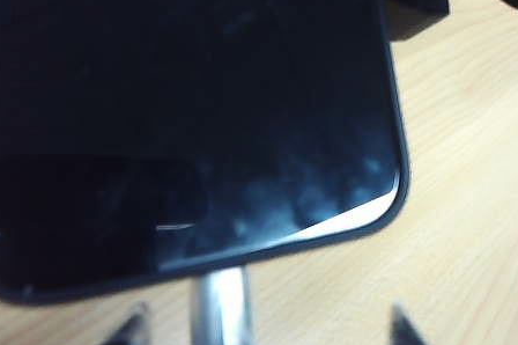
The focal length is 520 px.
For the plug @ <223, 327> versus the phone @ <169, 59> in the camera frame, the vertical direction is down.
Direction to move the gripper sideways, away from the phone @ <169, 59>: right.
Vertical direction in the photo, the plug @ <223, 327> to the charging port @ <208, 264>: up.
